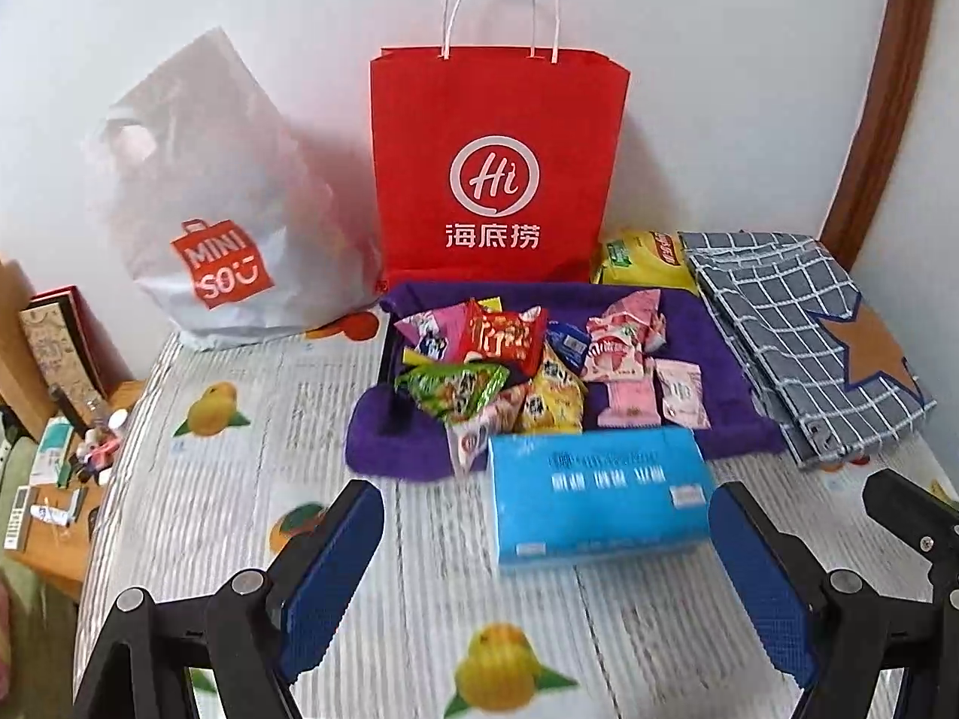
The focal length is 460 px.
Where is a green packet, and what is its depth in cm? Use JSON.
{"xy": [451, 394], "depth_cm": 35.3}
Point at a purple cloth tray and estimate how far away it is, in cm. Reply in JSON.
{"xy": [393, 438], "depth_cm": 32.5}
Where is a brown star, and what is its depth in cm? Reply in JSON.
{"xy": [874, 353], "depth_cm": 47.9}
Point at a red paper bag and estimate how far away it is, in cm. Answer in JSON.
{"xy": [493, 142], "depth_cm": 38.4}
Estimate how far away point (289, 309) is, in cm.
41.1
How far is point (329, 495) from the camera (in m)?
0.32
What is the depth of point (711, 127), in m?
0.53
